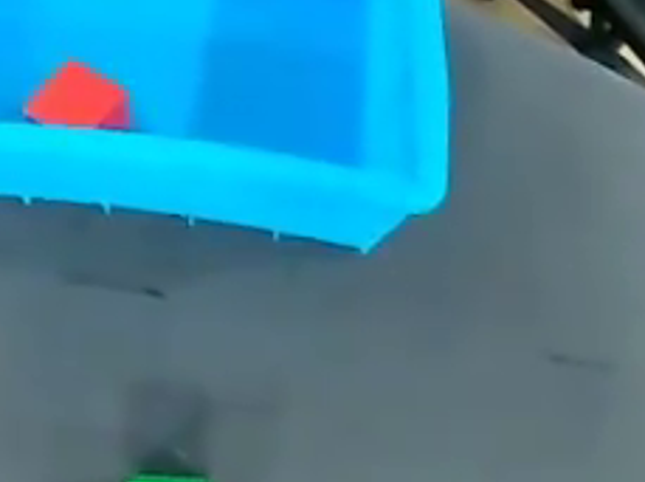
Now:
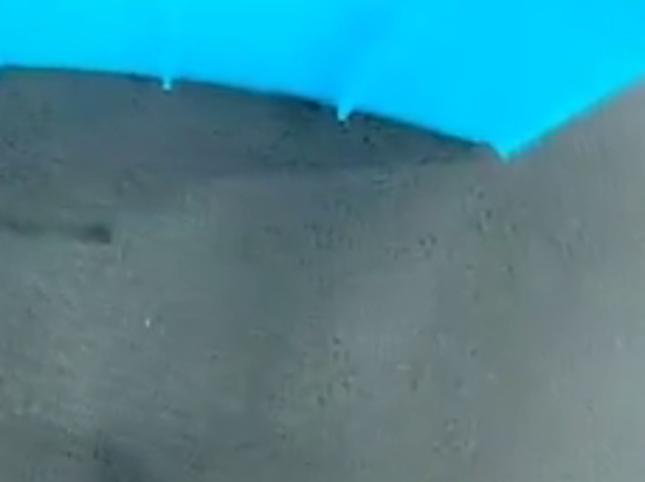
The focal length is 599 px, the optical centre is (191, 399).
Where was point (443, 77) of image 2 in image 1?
[327, 219]
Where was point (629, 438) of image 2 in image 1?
[456, 413]
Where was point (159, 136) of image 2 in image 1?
[187, 247]
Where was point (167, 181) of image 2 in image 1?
[190, 270]
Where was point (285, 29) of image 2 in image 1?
[246, 201]
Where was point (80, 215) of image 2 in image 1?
[148, 285]
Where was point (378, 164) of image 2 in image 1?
[299, 261]
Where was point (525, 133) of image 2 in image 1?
[383, 241]
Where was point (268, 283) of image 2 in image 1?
[238, 322]
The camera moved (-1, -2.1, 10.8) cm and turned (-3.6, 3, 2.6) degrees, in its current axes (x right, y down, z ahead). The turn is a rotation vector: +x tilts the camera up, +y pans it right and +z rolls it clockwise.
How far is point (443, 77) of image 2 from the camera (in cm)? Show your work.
In image 1: (327, 219)
Lens distortion: too large to triangulate
Estimated depth ≈ 8.4 cm
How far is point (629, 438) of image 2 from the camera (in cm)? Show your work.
In image 1: (456, 413)
Lens distortion: too large to triangulate
Estimated depth ≈ 10.8 cm
